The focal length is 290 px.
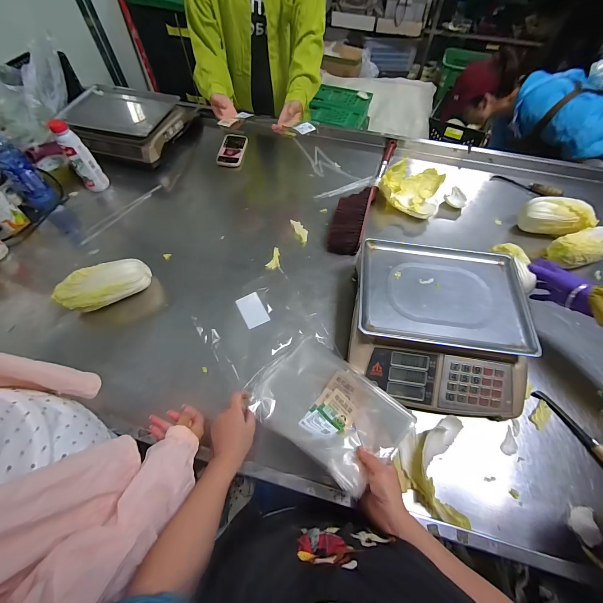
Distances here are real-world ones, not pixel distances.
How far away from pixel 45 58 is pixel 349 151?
96.1 cm

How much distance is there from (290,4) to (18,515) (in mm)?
1198

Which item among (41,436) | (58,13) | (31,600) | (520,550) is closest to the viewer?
(31,600)

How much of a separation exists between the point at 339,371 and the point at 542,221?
714 mm

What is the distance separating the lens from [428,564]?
30.1 centimetres

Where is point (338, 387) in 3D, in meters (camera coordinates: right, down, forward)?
(0.068, 0.160, 0.539)

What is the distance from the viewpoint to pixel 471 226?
86.1 centimetres

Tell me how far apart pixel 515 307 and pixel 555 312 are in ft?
0.853

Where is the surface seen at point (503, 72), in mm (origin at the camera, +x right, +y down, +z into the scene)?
(808, -919, 1169)

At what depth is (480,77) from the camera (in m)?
1.209

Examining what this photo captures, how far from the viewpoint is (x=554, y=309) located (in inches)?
28.67

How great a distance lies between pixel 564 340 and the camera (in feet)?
2.233

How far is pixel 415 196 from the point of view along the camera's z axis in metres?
0.850

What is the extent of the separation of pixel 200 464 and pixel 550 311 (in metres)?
0.854

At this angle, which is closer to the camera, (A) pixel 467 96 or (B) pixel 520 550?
(B) pixel 520 550

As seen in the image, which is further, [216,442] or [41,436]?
[216,442]

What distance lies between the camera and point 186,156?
1001 millimetres

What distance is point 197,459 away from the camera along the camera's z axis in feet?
1.594

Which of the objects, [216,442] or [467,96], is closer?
[216,442]

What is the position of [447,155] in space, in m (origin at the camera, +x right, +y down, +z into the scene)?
(0.512, -0.512, 1.021)

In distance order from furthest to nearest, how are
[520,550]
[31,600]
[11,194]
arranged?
[11,194], [520,550], [31,600]

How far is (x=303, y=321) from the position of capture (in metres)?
0.673

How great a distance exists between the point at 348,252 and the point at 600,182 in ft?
3.063
